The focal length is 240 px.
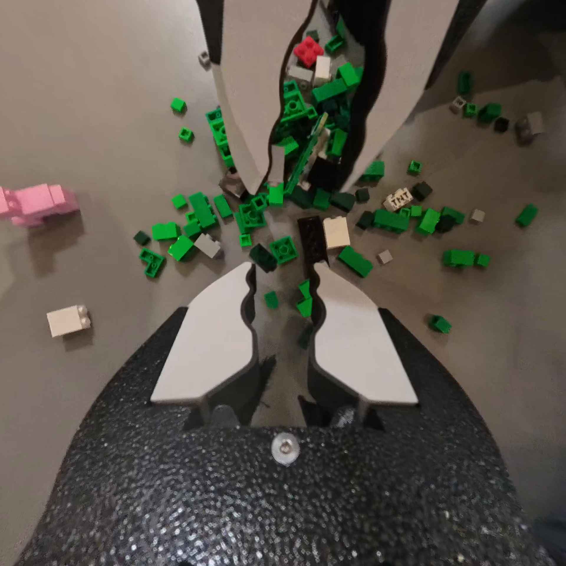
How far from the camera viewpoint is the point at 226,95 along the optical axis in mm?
86

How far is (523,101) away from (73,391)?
1.283 ft

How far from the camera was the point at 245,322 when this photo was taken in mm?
86

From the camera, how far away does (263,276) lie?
0.558 feet

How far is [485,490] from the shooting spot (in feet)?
0.154

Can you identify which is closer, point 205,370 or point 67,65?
point 205,370

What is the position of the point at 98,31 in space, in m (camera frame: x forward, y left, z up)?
(0.174, 0.135, 0.184)

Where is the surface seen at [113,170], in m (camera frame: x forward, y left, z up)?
(0.170, 0.121, 0.080)

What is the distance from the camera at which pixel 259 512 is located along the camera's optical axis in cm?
4.1

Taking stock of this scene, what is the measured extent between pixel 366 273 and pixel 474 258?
0.278 ft

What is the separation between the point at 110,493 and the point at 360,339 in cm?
7.1

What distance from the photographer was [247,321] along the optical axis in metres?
0.096

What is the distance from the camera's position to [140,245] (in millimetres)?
168

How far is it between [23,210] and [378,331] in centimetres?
21.8

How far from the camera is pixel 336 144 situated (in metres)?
0.164

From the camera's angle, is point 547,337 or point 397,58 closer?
point 397,58
